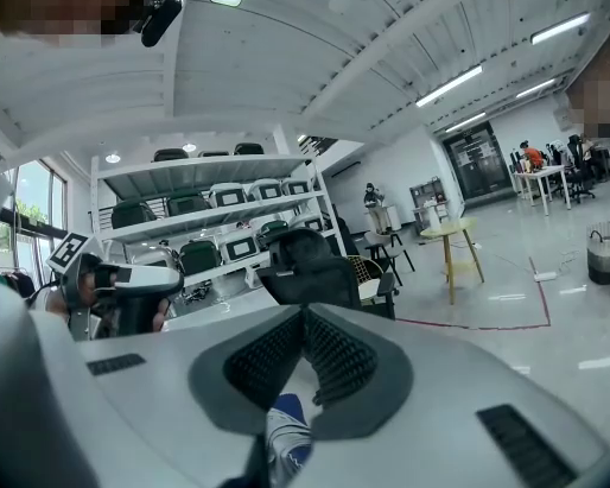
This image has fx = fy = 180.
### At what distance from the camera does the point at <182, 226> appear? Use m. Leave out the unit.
1.38

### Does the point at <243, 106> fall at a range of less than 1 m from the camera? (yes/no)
No.

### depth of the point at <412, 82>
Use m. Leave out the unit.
2.01

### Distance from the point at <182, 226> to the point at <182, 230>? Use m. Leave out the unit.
0.26

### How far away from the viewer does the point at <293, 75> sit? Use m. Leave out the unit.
1.63

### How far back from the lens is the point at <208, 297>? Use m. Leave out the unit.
3.76

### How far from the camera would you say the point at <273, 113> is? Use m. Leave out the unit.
2.23

